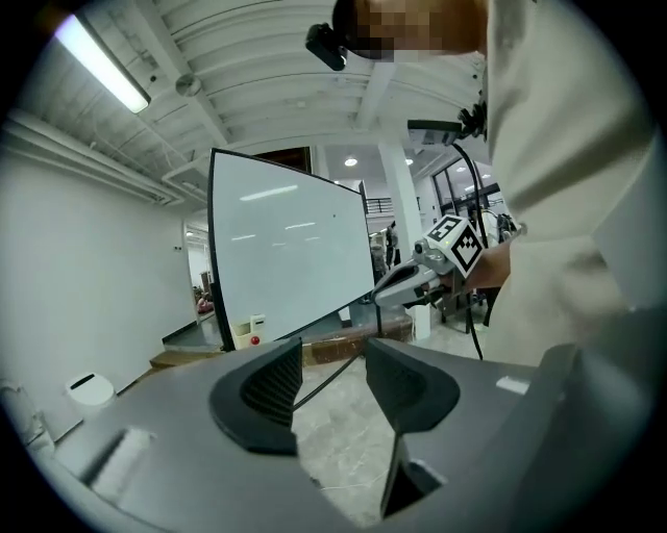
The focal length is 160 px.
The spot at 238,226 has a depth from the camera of 57.7 centimetres.
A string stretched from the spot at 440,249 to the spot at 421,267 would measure 4.2 centimetres.
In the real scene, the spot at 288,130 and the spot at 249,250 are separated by 178.8 centimetres, point to point.
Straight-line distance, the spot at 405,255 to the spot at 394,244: 172.3 centimetres.
